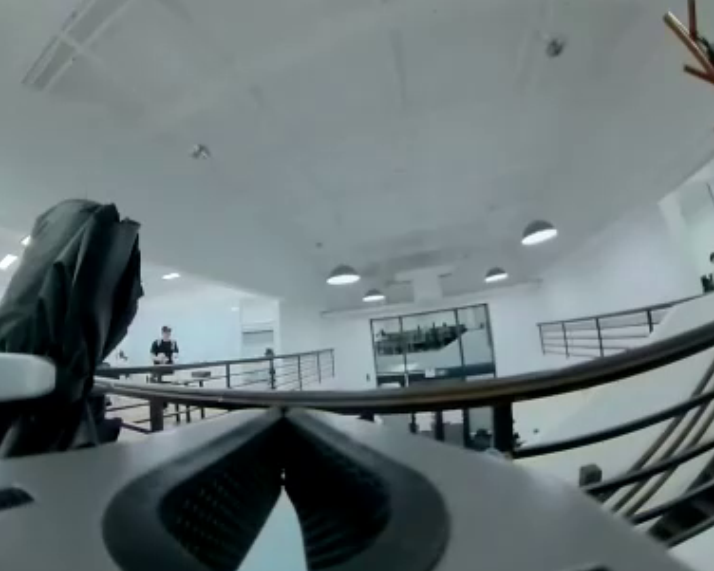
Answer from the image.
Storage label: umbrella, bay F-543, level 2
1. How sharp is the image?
Slightly blurry and low resolution
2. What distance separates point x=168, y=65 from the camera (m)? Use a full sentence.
The distance from the camera to point x=168, y=65 comes out to 1.64 metres.
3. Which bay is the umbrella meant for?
The umbrella is meant for bay F-543.
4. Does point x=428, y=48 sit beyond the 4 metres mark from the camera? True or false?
false
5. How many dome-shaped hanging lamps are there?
There are four dome-shaped hanging lamps.
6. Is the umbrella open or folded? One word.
Folded
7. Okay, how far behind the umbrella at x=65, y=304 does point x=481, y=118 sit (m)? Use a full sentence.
Point x=481, y=118 is more remote from the camera than the umbrella at x=65, y=304 by 3.04 metres.
